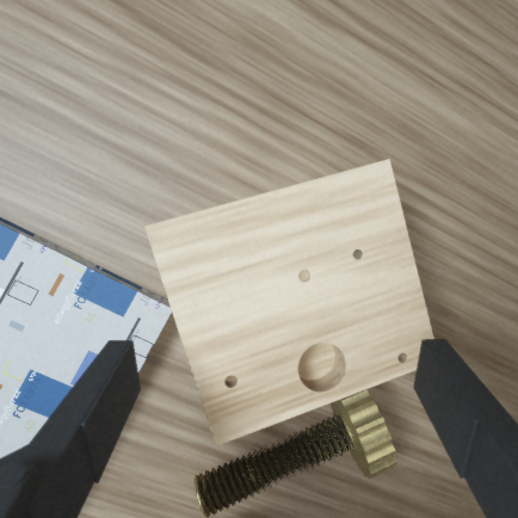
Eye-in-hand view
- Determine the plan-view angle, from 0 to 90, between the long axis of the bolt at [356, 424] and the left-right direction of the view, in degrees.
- 19 deg.
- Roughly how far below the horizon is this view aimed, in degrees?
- 81 deg.
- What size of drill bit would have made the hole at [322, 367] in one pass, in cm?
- 2.0 cm.
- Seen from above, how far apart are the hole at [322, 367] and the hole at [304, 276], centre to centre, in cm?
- 3.7 cm.
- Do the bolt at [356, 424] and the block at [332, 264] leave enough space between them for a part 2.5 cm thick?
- No.
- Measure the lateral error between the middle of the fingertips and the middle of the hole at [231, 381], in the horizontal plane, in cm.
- 1.9 cm.
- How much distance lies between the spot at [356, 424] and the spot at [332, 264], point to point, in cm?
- 8.2 cm.
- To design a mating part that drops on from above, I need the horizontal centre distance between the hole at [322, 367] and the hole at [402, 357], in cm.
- 3.5 cm.
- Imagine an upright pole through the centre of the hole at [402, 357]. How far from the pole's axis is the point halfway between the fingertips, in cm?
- 5.7 cm.
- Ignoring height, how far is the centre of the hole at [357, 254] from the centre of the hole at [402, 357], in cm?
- 4.8 cm.
